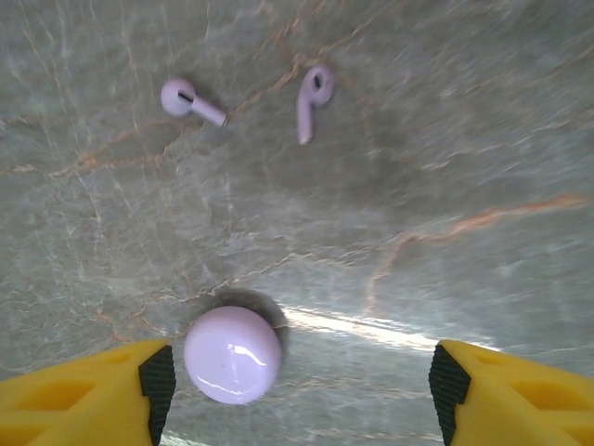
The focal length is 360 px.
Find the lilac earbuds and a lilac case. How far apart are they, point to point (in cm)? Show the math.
Lilac earbuds: pixel (314, 100), depth ≈ 16.0 cm
Lilac case: pixel (232, 355), depth ≈ 17.4 cm
Offset in the image plane ≈ 12.4 cm
Depth offset = 17.4 − 16.0 = 1.4 cm
Total distance = √(offset in the image plane² + depth offset²) = √(12.4² + 1.4²) = 12.5 cm
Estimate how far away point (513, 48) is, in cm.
14.7
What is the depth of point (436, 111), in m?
0.156
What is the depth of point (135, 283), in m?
0.201
